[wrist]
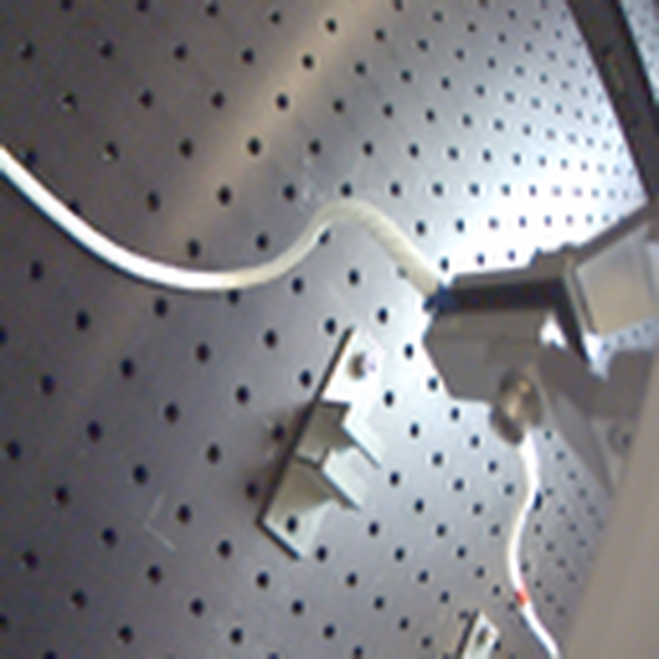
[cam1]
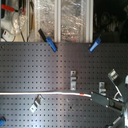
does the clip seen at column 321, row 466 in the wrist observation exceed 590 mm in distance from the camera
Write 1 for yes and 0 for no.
0

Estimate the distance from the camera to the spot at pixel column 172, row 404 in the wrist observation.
The depth of the spot at pixel column 172, row 404 in the wrist observation is 229 mm.

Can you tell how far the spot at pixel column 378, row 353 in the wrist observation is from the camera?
The distance from the camera to the spot at pixel column 378, row 353 in the wrist observation is 290 mm.

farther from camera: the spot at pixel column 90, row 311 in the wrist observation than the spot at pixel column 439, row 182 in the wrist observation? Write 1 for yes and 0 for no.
0

